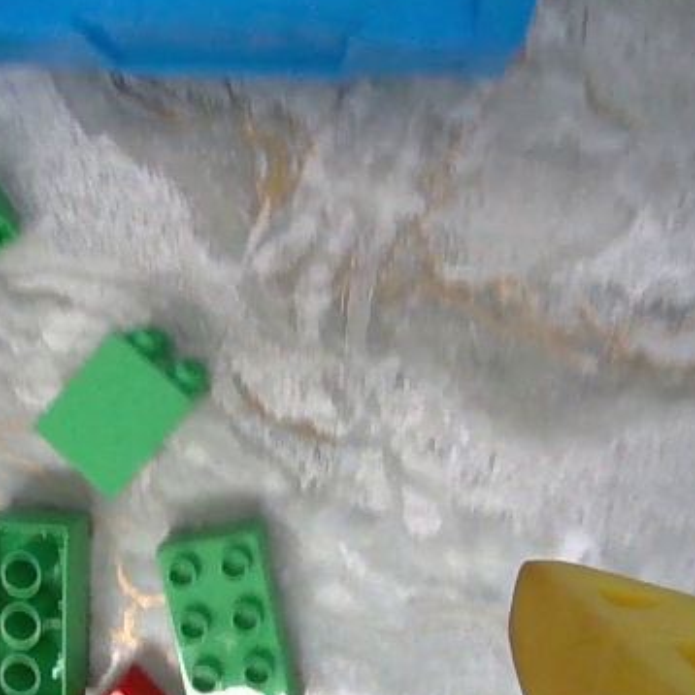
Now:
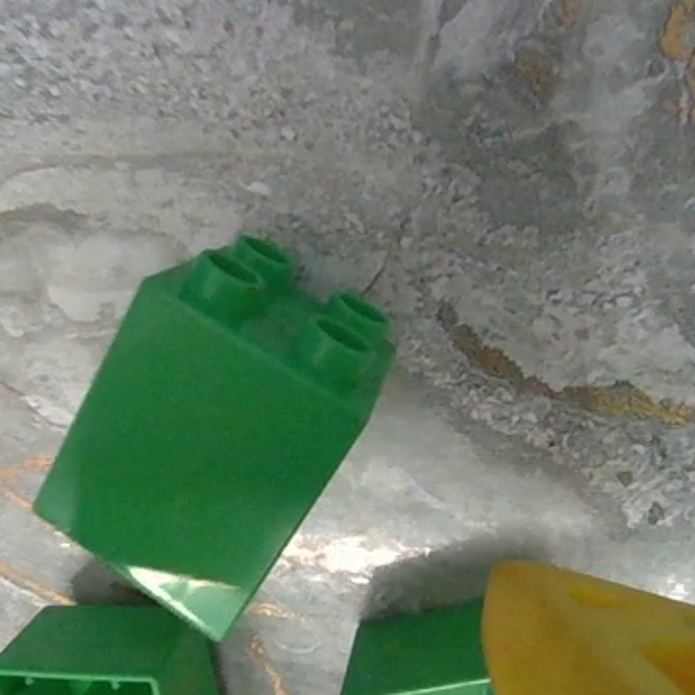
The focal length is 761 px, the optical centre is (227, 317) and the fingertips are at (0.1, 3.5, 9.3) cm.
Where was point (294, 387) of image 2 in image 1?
[167, 389]
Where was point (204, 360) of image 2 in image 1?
[132, 368]
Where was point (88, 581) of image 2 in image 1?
[23, 498]
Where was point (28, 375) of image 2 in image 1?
[19, 376]
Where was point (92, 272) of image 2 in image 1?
[69, 329]
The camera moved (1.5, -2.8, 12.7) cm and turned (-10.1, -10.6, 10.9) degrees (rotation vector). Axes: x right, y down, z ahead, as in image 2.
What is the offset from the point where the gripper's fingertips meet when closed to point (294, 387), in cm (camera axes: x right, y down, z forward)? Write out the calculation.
Match in image 1: (167, 389)
Lens distortion: small
Corrected for the turn = (167, 389) rotated by (10.1, 10.6, -10.9) degrees = (310, 252)
Shift in y = 252 - 387 = -135 px
Pixels from centre = 252 - 317 = -65 px
Depth = (focal length * move down - pixels from centre * move ahead) / shift = (761 * (-2.8) - (-65) * 12.7) / (-135) = (-2130.8 - (-825.5)) / (-135) = -1305.3 / (-135) = 9.7 cm
Right of the camera = (x - centre x) * depth / focal length = (294 - 227) * 9.7 / 761 = 0.9 cm
Down from the camera = (y - centre y) * depth / focal length = (387 - 317) * 9.7 / 761 = 0.9 cm
From the fingertips = (right, down, depth) - fingertips = (0.9, 0.9, 9.7) - (0.1, 3.5, 9.3) = (0.8, -2.6, 0.4) cm
Between the fingers? no
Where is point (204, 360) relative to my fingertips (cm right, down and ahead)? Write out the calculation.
Match in image 1: (132, 368)
Lens distortion: small
Corrected for the turn = (132, 368) rotated by (10.1, 10.6, -10.9) degrees = (271, 238)
Shift in y = 238 - 360 = -122 px
Pixels from centre = 238 - 317 = -79 px
Depth = (focal length * move down - pixels from centre * move ahead) / shift = (761 * (-2.8) - (-79) * 12.7) / (-122) = (-2130.8 - (-1003.3)) / (-122) = -1127.5 / (-122) = 9.2 cm
Right of the camera = (x - centre x) * depth / focal length = (204 - 227) * 9.2 / 761 = -0.3 cm
Down from the camera = (y - centre y) * depth / focal length = (360 - 317) * 9.2 / 761 = 0.5 cm
From the fingertips = (right, down, depth) - fingertips = (-0.3, 0.5, 9.2) - (0.1, 3.5, 9.3) = (-0.4, -3.0, -0.1) cm
Between the fingers? no
